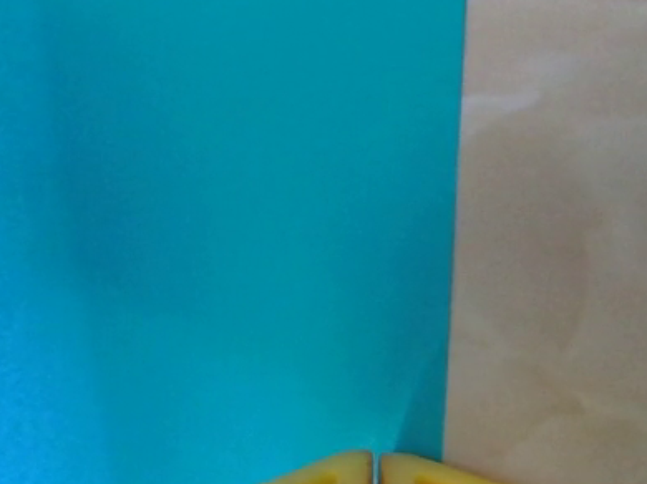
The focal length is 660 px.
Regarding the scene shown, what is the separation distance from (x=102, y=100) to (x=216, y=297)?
0.043 metres

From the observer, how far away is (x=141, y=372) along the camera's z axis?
129 millimetres

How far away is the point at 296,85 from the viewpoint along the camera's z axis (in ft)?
0.299

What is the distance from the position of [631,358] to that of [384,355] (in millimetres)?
33

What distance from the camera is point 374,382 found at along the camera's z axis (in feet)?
0.300

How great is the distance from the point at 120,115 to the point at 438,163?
66 mm

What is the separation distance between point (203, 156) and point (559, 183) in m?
0.059

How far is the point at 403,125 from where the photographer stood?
81 millimetres

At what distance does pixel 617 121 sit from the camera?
0.209 feet

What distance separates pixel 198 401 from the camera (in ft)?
0.389

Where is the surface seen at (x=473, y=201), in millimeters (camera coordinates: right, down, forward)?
(18, -5, 76)

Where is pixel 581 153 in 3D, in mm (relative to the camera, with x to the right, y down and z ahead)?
(27, -9, 67)

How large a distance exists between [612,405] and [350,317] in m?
0.037

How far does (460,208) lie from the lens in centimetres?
7.8

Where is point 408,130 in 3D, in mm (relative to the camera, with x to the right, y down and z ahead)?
(11, -14, 80)

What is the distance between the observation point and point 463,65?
2.91 inches

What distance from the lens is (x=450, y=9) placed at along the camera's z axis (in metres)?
0.074

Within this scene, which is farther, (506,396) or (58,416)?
(58,416)

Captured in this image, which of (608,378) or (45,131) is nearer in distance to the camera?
(608,378)

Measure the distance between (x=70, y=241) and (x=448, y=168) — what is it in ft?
0.294
